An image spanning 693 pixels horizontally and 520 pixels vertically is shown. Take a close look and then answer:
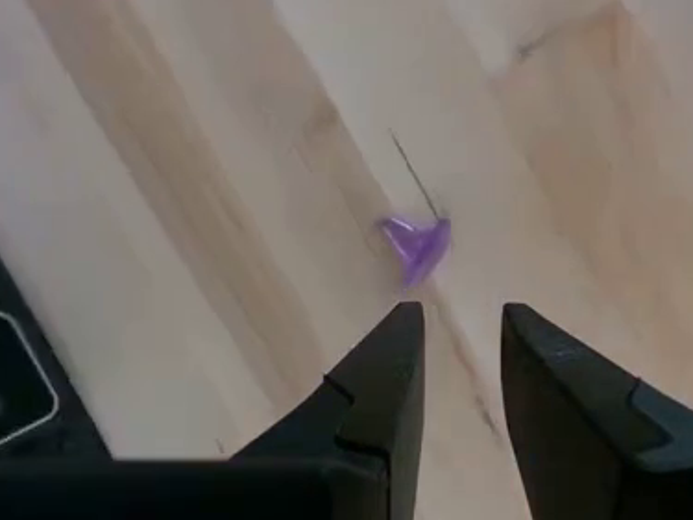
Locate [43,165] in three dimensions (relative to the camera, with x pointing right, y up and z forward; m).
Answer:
(-0.108, 0.034, 0.229)

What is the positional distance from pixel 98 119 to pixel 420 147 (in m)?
0.115

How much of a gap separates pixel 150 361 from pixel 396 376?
0.552 feet

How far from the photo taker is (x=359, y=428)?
6.4cm

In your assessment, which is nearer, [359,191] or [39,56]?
[359,191]

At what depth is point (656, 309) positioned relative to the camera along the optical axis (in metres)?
0.169

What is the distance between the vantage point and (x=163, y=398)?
226 mm

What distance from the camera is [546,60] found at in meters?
0.170

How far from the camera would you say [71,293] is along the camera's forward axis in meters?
0.233

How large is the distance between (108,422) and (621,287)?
0.615 feet

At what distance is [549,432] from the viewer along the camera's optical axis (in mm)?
79

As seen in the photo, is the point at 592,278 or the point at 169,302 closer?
the point at 592,278

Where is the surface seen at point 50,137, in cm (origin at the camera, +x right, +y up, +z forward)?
(-10.5, 4.4, 22.7)

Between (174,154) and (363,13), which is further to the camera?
(174,154)

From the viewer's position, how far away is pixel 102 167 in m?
0.222

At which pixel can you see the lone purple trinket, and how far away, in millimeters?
(416, 247), 189 millimeters

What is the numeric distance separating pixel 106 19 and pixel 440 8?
0.116m

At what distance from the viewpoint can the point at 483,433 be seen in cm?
19.1
